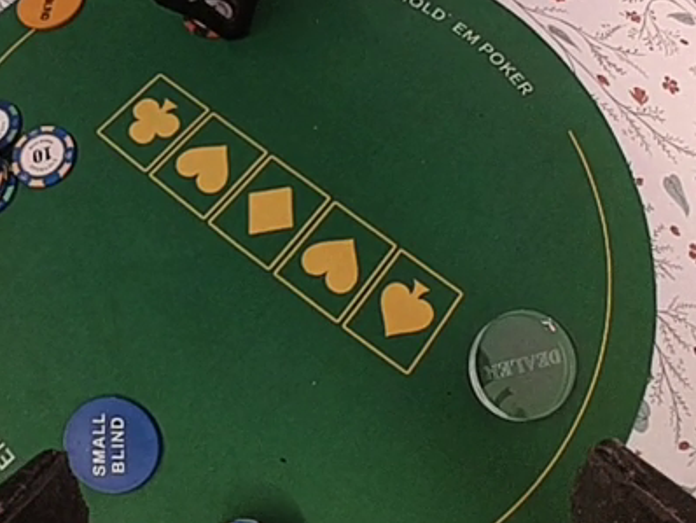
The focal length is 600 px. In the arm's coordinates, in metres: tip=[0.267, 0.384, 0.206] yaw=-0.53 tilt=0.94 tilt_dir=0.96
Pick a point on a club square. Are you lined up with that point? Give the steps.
Club square: pixel (156, 121)
Going straight down, the gripper lands at: (283, 481)
Offset right in the image ≈ -0.078 m
Offset up in the image ≈ 0.198 m
Image right, in the arm's axes = (cos(yaw), sin(yaw)) = (cos(-0.53), sin(-0.53)) = (0.863, -0.506)
Image up, in the arm's axes = (-sin(yaw), cos(yaw)) = (0.506, 0.863)
Move = offset right · image right + offset up · image up = -0.078 · (0.863, -0.506) + 0.198 · (0.506, 0.863) = (0.033, 0.210) m
New position = tip + move = (0.267, 0.384) + (0.033, 0.210) = (0.300, 0.594) m
Distance to move = √(0.033² + 0.210²) = 0.213 m
Lined up (within 0.02 m)? 0.213 ≥ 0.02, so no
